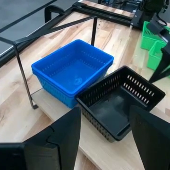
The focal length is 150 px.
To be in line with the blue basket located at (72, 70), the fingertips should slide 6 centimeters left.
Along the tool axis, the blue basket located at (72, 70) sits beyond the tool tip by 28 centimeters.
